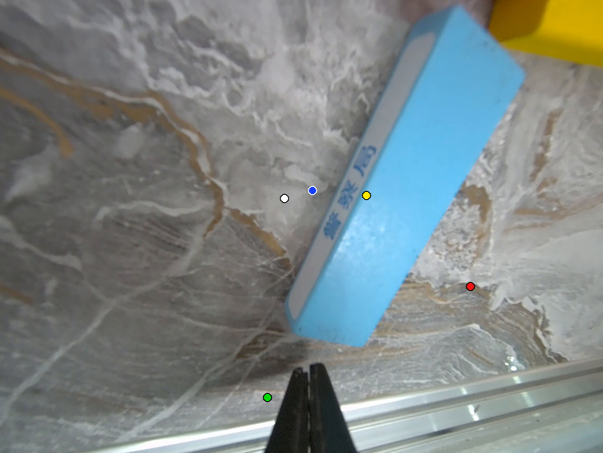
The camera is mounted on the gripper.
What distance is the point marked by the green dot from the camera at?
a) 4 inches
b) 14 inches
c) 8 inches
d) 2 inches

a

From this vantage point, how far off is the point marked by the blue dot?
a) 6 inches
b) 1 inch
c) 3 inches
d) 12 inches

c

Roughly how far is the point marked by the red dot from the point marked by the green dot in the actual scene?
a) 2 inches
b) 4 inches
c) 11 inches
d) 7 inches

b

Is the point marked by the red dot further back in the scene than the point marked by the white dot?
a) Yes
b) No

a

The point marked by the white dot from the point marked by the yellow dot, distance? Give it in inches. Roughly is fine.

1 inch

